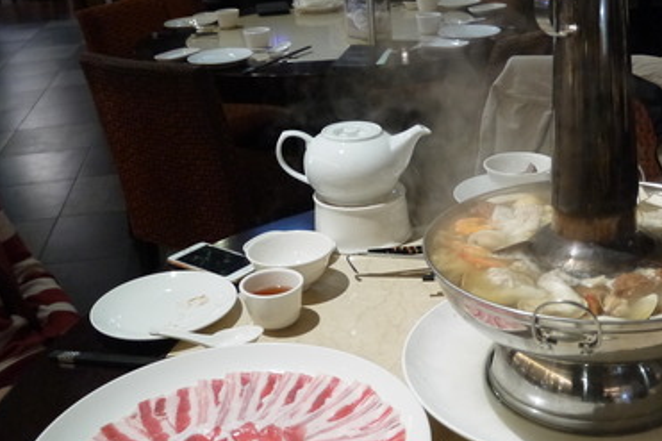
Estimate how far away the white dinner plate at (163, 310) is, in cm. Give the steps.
Edges: (89, 320), (237, 290)
Actual size ≈ 18.0 cm
Apparent size = √((237 − 89)² + (320 − 290)²) = 151 px
Focal length ≈ 870 px
Depth = focal length × actual size / apparent size = 870 × 18.0 / 151 = 103.7 cm
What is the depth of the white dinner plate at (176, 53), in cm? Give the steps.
Edges: (153, 58), (198, 49)
Actual size ≈ 13.3 cm
Apparent size = √((198 − 153)² + (58 − 49)²) = 46 px
Depth = focal length × actual size / apparent size = 870 × 13.3 / 46 = 251.5 cm
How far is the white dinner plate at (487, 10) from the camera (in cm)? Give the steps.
Edges: (466, 10), (507, 5)
Actual size ≈ 13.4 cm
Apparent size = √((507 − 466)² + (10 − 5)²) = 41 px
Depth = focal length × actual size / apparent size = 870 × 13.4 / 41 = 284.3 cm
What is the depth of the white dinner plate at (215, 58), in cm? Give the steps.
Edges: (186, 59), (252, 54)
Actual size ≈ 18.9 cm
Apparent size = √((252 − 186)² + (59 − 54)²) = 66 px
Depth = focal length × actual size / apparent size = 870 × 18.9 / 66 = 249.1 cm
